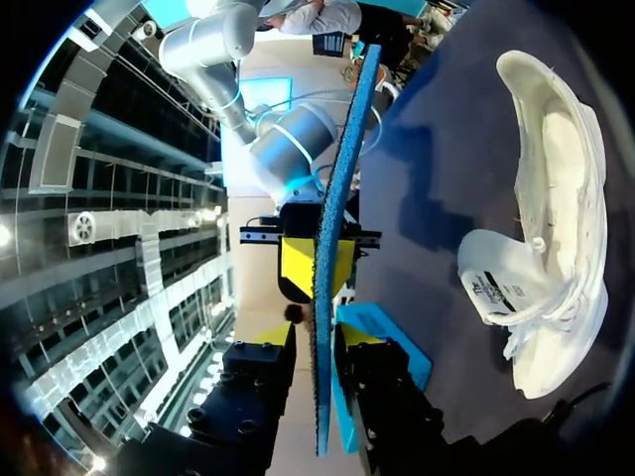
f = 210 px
camera depth of the surface at (264, 198) (metres):
2.146
the surface at (209, 229) camera distance (metres):
5.980
the surface at (474, 153) distance to camera (metres):
0.230
more distant of the surface at (427, 298) / the surface at (261, 159):
surface at (427, 298)
Euclidean the surface at (427, 298)–the surface at (264, 198) (metres):
2.018
